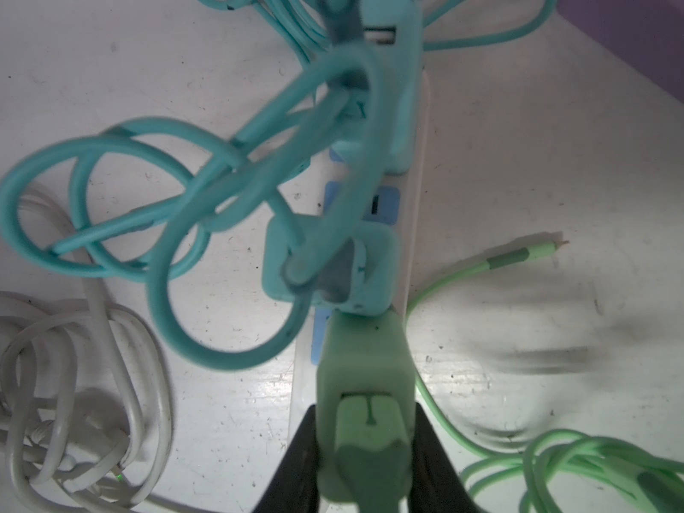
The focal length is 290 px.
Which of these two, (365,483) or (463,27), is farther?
(463,27)

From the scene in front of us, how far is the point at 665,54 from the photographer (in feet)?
0.366

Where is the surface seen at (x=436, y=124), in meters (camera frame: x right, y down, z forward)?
(0.049, -0.064, 0.144)

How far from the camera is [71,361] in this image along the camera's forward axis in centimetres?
18.6

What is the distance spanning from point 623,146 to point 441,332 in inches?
4.90

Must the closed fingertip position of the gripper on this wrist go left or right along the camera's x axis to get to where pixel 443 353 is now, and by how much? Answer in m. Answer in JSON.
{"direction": "right", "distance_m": 0.050}

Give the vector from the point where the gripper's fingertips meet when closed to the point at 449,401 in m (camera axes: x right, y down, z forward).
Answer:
(0.054, 0.027, 0.063)

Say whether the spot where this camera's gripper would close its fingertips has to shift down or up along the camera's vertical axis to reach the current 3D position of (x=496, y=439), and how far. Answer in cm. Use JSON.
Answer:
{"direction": "down", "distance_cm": 4.6}

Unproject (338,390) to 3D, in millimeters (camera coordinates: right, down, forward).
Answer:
(0, 31, 72)

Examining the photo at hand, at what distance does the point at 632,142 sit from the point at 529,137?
0.048 metres

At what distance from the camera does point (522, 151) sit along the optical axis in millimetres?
138

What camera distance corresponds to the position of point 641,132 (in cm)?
12.7

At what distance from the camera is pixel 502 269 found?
146mm

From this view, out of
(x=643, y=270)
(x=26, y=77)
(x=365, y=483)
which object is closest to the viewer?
(x=365, y=483)

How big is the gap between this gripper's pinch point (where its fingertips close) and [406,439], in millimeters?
35

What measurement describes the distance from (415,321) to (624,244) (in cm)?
11.1

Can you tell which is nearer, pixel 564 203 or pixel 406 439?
pixel 406 439

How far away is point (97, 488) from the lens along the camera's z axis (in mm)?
196

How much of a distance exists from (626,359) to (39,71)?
0.363 meters

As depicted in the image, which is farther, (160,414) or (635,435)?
(160,414)

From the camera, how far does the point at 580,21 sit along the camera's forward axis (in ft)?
0.409

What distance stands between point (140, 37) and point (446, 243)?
0.663 feet

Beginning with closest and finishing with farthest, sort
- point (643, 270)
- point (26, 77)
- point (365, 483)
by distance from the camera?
point (365, 483) < point (643, 270) < point (26, 77)

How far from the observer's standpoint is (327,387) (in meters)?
0.072

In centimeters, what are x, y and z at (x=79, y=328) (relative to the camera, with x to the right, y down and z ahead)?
(-16.7, 4.3, 19.9)

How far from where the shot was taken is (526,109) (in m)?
0.136

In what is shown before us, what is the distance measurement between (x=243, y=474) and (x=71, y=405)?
104 mm
